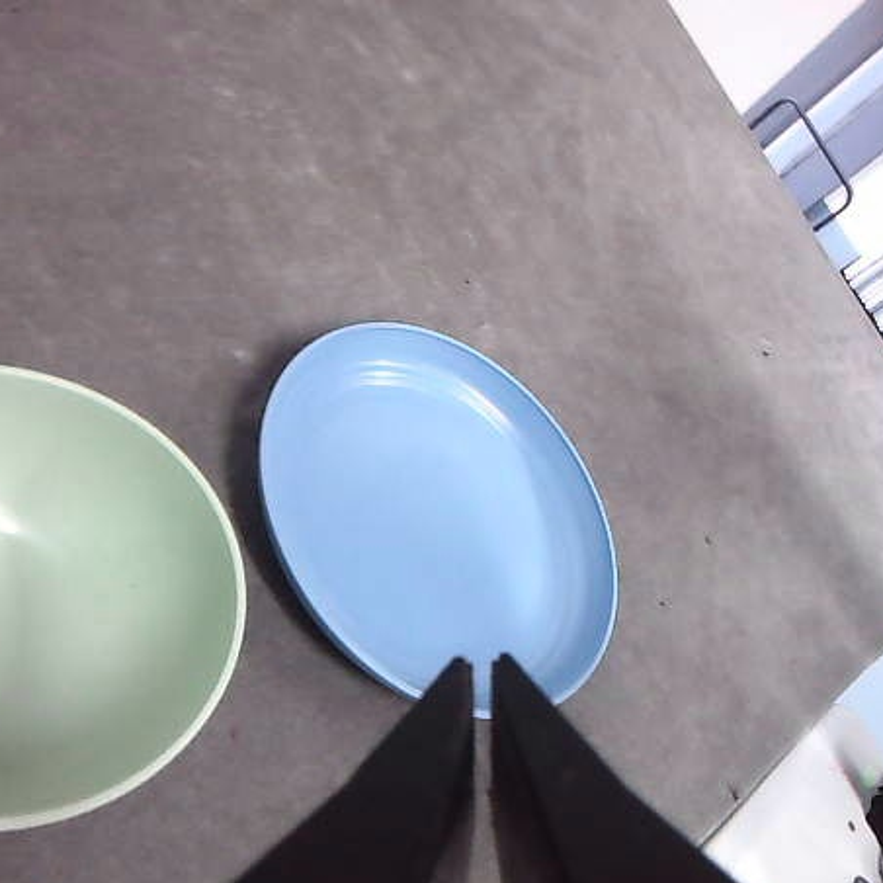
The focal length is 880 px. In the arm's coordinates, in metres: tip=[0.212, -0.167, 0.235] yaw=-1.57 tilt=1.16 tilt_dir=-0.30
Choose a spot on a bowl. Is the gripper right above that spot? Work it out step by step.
Bowl: pixel (10, 588)
Going straight down, the gripper lands: below the image
Error right in the image ≈ -0.054 m
Error up in the image ≈ 0.105 m
Image right, in the arm's axes = (cos(yaw), sin(yaw)) = (cos(-1.57), sin(-1.57)) = (0.001, -1.000)
Image up, in the arm's axes = (-sin(yaw), cos(yaw)) = (1.000, 0.001)
Move = error right · image right + error up · image up = -0.054 · (0.001, -1.000) + 0.105 · (1.000, 0.001) = (0.105, 0.054) m
Target = tip + move = (0.212, -0.167) + (0.105, 0.054) = (0.317, -0.113) m
Distance to move = √(0.105² + 0.054²) = 0.118 m
Lined up (within 0.02 m)? 0.118 ≥ 0.02, so no
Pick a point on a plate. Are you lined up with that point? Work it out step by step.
Plate: pixel (432, 508)
Going straight down, the gripper lands: below the image
Error right in the image ≈ 0.104 m
Error up in the image ≈ 0.205 m
Image right, in the arm's axes = (cos(yaw), sin(yaw)) = (cos(-1.57), sin(-1.57)) = (0.001, -1.000)
Image up, in the arm's axes = (-sin(yaw), cos(yaw)) = (1.000, 0.001)
Move = error right · image right + error up · image up = 0.104 · (0.001, -1.000) + 0.205 · (1.000, 0.001) = (0.205, -0.104) m
Target = tip + move = (0.212, -0.167) + (0.205, -0.104) = (0.417, -0.271) m
Distance to move = √(0.205² + (-0.104)²) = 0.230 m
Lined up (within 0.02 m)? 0.230 ≥ 0.02, so no
